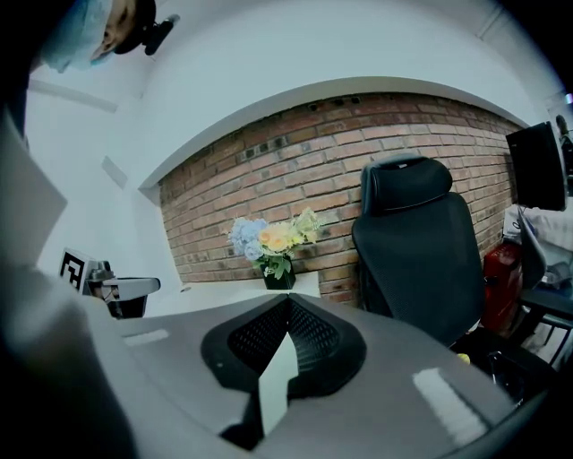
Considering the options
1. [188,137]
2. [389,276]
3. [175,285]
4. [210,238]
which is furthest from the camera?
[175,285]

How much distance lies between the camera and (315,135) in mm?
471

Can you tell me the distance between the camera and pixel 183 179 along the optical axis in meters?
0.623

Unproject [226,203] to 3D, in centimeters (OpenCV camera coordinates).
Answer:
(-29.0, -10.4, 58.3)

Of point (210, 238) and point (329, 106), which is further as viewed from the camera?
point (210, 238)

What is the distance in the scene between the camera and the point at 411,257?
0.908 ft

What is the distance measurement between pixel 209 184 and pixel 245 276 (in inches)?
18.92

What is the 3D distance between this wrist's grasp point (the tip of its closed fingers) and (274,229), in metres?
0.219

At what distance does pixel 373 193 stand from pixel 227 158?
23.82 inches

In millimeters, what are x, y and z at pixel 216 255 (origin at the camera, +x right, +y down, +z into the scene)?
(-369, 148, 627)

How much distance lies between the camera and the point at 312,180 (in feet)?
1.628

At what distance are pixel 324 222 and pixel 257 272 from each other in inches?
14.39

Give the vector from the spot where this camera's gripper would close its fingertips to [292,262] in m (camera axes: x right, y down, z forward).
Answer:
(0.020, 0.094, 0.442)

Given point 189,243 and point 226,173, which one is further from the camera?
point 189,243

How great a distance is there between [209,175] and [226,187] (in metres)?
0.129

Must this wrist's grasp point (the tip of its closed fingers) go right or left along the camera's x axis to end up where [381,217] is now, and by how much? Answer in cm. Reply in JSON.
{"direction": "right", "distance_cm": 26.4}

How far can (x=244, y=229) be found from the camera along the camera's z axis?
29.0 cm

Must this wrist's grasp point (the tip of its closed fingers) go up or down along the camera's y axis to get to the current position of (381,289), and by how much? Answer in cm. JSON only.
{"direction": "down", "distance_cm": 9.6}

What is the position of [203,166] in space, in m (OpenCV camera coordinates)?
(-0.434, -0.307, 0.587)

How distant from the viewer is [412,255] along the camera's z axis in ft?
0.911

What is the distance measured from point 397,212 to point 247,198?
0.545 meters

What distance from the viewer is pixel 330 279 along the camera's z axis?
0.523 metres

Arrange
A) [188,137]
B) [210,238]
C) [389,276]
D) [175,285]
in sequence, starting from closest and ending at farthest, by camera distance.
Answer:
[389,276], [188,137], [210,238], [175,285]

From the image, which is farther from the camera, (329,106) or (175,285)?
(175,285)

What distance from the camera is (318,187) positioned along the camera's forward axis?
1.622ft

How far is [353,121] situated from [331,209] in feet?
1.227

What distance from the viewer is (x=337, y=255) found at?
19.99 inches
